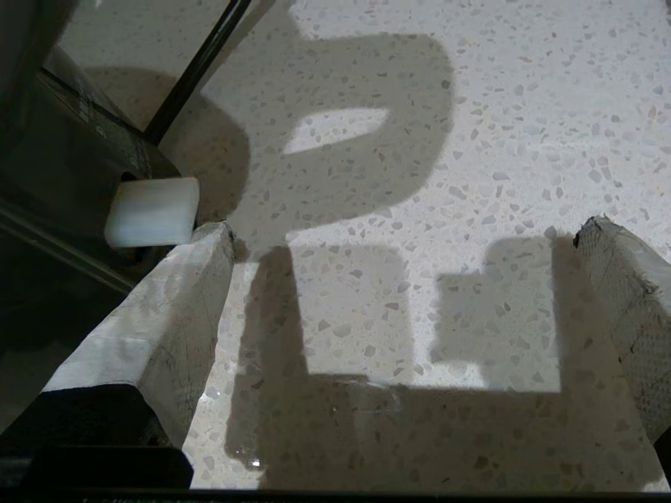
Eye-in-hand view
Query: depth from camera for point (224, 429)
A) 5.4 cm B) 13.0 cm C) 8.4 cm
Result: B
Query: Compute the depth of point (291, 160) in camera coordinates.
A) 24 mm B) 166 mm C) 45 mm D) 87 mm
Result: B
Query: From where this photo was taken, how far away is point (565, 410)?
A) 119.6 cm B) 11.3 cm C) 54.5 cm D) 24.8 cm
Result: B
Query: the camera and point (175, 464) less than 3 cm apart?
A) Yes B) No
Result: B
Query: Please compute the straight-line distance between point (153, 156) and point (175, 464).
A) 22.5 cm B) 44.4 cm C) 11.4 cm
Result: C
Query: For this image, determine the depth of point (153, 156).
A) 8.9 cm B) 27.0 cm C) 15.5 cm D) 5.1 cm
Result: C
